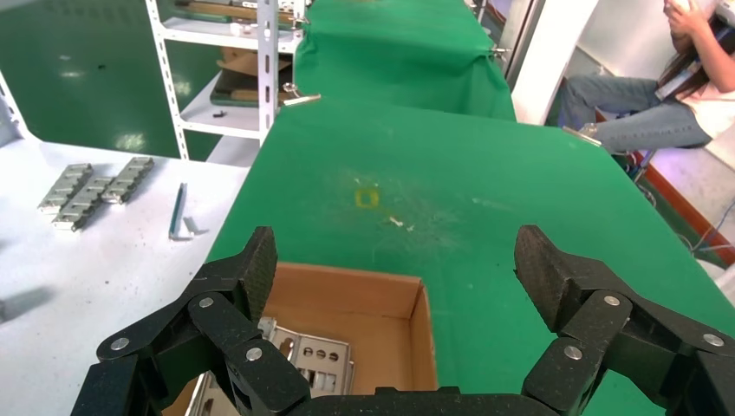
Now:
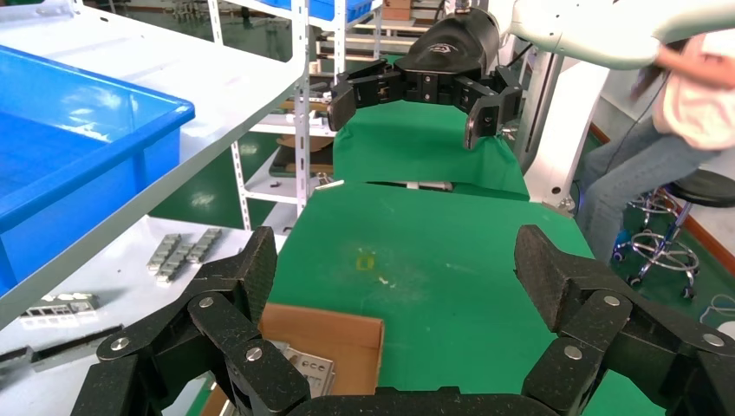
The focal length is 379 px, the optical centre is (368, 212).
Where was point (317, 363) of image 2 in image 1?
[326, 349]
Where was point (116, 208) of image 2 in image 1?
out of view
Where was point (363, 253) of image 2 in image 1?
[362, 185]
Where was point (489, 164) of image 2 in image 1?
[477, 90]
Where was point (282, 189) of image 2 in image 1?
[228, 119]
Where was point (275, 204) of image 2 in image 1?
[221, 138]
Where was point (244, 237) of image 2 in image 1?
[187, 169]
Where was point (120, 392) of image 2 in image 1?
on the gripper
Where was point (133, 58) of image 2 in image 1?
out of view
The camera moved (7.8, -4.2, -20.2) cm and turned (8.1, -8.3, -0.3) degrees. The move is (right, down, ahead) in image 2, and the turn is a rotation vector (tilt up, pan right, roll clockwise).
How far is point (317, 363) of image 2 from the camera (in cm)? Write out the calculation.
Match in image 1: (326, 349)
Lens distortion: small
With the camera's turn undone = (326, 349) rotated by (-8.1, 8.3, 0.3) degrees = (379, 412)
Disparity in x = 379 - 317 = 62 px
Pixels from centre = 379 - 368 = 11 px
Depth = (focal length * move right - pixels from centre * move ahead) / disparity = (379 * 7.8 - 11 * (-20.2)) / 62 = (2956.2 - (-222.2)) / 62 = 3178.4 / 62 = 51.3 cm
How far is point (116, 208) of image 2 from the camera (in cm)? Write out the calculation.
Match in image 1: out of view, so can't triangulate
Estimated depth ~ 33.0 cm
